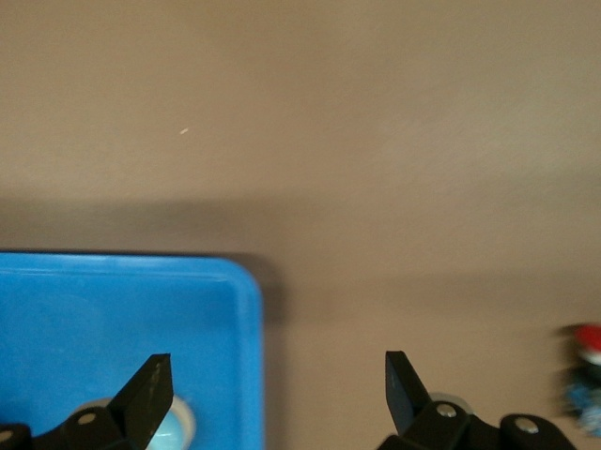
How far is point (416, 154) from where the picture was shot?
0.952 feet

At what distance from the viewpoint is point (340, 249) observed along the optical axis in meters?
0.305

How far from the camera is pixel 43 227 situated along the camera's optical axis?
0.324m

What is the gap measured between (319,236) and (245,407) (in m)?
0.152

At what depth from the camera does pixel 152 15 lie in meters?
0.295

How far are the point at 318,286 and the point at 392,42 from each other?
0.205 m

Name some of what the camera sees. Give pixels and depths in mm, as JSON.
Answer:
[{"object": "bell", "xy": [178, 427], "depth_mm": 313}]

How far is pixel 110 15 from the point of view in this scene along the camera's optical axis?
297 mm

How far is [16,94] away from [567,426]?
549mm

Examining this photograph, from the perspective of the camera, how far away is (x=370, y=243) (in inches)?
11.88

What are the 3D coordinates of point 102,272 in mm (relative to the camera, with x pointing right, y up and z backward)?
(-162, -37, -293)

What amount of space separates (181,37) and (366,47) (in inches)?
5.91

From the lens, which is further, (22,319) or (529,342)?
(22,319)

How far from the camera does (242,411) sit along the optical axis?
11.63 inches

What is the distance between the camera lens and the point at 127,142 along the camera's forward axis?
0.309 meters

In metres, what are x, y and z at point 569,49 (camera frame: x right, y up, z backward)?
(0.201, 0.134, -0.272)

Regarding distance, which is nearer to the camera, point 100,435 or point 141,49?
point 100,435

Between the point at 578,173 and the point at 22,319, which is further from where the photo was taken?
the point at 22,319
